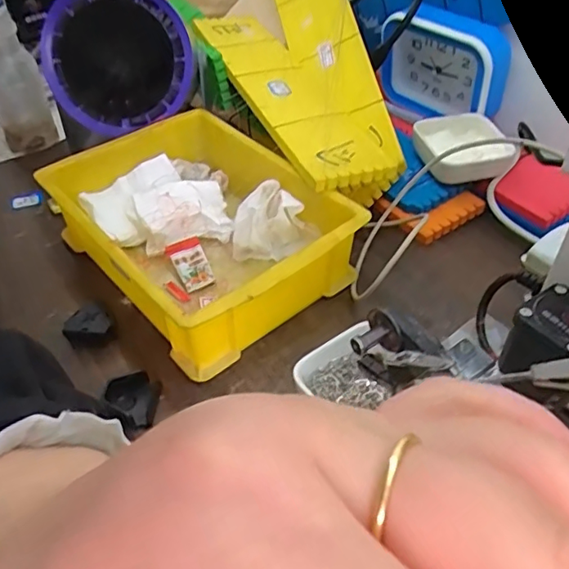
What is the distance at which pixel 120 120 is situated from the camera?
0.58 m

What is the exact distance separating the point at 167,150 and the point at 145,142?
0.082 feet

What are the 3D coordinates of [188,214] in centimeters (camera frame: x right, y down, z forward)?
(-8.8, -6.4, 50.7)

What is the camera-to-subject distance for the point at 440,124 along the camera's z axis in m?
0.57

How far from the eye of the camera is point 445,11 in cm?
58.9

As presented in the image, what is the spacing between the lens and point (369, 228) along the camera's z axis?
1.684 ft

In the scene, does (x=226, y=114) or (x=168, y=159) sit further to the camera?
(x=226, y=114)

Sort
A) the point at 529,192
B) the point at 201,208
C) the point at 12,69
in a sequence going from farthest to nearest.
the point at 12,69
the point at 529,192
the point at 201,208

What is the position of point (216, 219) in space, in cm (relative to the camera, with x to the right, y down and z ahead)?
(-6.3, -6.0, 51.1)

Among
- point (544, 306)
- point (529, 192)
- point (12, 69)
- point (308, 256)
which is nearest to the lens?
point (544, 306)

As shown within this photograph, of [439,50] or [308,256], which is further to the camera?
[439,50]

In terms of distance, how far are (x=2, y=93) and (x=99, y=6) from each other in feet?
0.56

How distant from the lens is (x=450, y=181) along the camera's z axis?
1.775 feet

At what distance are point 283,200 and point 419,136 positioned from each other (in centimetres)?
18.3

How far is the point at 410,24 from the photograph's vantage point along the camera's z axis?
0.58 m

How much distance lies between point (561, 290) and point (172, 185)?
0.35 meters

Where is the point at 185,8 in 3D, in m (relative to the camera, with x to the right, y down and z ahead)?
(-0.134, -0.376, 0.754)

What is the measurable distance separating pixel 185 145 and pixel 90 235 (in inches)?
6.83

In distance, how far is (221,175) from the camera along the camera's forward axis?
566mm

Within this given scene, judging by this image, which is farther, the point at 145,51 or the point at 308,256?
the point at 145,51

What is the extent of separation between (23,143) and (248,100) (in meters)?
0.29

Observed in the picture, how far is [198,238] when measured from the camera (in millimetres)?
515

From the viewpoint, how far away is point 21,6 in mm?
726
